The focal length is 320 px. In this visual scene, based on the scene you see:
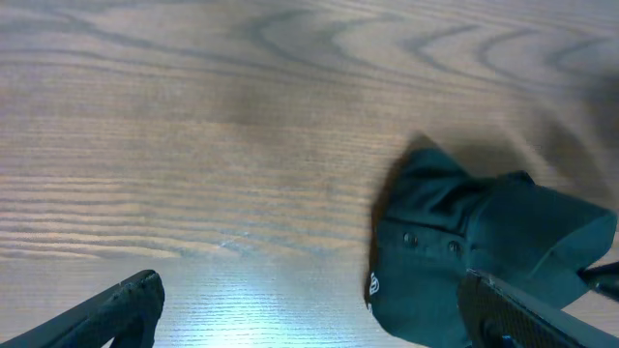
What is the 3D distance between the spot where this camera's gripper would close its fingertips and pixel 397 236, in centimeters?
24.4

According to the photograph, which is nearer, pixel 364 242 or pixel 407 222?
pixel 407 222

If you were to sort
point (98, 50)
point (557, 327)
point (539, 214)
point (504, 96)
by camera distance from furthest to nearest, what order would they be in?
point (504, 96) → point (98, 50) → point (539, 214) → point (557, 327)

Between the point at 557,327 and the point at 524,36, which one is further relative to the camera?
the point at 524,36

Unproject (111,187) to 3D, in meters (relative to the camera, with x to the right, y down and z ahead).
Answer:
(-0.207, 0.013, 0.321)

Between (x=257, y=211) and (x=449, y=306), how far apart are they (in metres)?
0.21

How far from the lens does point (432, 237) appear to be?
30.8 cm

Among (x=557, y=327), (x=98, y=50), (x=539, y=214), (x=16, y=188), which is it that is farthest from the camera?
(x=98, y=50)

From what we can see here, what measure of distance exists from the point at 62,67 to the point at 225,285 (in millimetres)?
289

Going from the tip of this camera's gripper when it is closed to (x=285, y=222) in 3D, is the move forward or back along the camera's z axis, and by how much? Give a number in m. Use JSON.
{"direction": "forward", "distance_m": 0.247}

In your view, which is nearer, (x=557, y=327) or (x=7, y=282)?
(x=557, y=327)

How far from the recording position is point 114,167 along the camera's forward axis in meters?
0.32

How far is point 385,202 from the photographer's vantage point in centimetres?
36.1

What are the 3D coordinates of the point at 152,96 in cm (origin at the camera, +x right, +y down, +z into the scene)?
(-17.3, -8.5, 33.9)

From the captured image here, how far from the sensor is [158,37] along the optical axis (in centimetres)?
34.8

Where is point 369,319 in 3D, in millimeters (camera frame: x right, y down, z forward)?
(63, 159, 342)

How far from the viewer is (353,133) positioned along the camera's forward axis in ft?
1.20

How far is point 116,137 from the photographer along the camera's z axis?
32.8 cm

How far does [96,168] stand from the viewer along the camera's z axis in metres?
0.32

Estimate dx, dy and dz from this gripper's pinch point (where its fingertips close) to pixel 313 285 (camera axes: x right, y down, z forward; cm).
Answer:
(0.3, 8.6, 24.3)

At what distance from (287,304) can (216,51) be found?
0.951 feet

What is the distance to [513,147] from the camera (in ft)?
1.29

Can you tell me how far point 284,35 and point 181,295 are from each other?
30.9 cm

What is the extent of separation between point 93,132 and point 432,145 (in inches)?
14.89

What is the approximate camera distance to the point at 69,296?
0.30m

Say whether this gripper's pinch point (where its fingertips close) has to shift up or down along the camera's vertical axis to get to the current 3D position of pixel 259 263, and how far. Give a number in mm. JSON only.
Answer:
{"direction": "down", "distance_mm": 61}

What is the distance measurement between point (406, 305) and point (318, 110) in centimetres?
22.7
